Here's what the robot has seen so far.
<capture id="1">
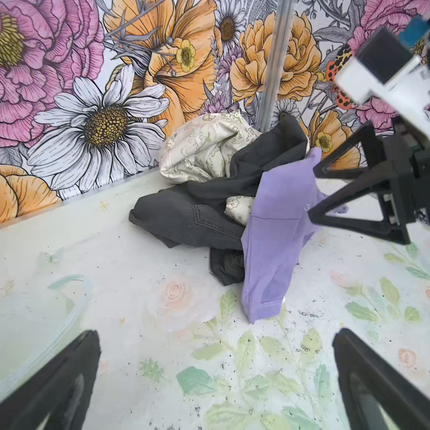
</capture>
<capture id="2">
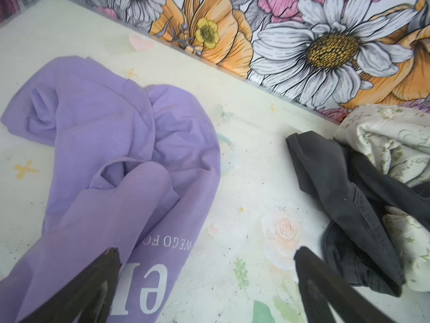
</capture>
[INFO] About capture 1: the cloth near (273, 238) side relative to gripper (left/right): Right
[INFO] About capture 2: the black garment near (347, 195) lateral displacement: 0.229m right
